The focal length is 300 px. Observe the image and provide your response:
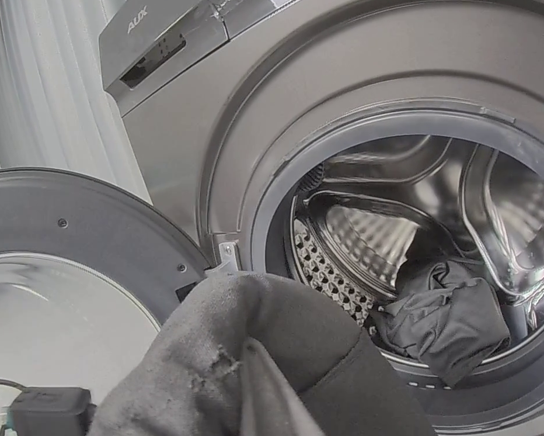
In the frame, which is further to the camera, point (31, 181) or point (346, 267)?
point (346, 267)

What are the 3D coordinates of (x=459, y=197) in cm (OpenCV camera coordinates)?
(28.8, -2.5, 43.5)

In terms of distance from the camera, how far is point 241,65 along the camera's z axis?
8.92 inches

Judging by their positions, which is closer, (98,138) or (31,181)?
(31,181)

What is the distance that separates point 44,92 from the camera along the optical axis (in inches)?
57.33

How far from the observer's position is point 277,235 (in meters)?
0.316

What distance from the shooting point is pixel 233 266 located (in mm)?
343

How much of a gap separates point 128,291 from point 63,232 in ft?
0.288

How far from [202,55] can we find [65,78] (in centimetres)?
157.9

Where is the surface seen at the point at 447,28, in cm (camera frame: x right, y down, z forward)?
(11.0, -10.8, 15.0)

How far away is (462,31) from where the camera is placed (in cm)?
14.7

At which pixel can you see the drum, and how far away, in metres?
(476, 198), 0.423 metres

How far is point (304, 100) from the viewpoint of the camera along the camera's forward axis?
8.82 inches

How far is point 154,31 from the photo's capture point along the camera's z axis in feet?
0.812

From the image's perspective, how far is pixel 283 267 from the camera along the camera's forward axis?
0.351 m

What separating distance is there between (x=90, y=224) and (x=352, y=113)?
253mm

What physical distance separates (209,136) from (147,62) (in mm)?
110

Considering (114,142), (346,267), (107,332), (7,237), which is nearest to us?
(7,237)
